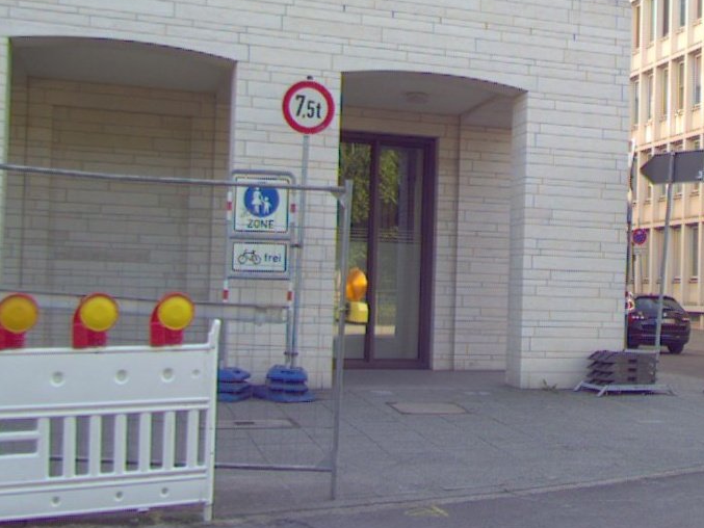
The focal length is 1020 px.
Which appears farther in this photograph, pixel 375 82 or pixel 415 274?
pixel 415 274

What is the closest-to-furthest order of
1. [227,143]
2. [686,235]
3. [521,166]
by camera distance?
[227,143], [521,166], [686,235]

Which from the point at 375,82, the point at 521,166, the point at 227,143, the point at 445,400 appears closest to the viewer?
the point at 445,400

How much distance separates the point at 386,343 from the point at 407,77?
4.19 meters

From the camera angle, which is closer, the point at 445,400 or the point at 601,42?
the point at 445,400

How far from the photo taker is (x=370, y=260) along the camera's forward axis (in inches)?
618

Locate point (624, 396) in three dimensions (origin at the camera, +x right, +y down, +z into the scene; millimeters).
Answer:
(3143, 1472, 11506)

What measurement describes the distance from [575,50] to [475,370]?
4.35 m

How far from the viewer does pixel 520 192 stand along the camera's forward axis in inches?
505

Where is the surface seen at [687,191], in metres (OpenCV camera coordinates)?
(12.90, -2.65, 37.97)

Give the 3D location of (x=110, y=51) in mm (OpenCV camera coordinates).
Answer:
(-2886, -2501, 13082)

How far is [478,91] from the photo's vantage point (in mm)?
14360

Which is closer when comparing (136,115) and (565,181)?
(565,181)

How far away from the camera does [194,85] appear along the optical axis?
1483 centimetres

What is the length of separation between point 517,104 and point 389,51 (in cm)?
178

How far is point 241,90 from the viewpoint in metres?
12.0

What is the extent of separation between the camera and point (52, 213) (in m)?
14.6

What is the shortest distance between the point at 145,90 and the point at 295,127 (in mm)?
3993

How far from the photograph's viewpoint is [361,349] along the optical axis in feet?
51.5

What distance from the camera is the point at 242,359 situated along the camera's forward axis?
11857 millimetres

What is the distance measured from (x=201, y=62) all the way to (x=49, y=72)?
2.27 metres

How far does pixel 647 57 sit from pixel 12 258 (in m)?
32.6

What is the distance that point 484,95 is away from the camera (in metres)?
14.3
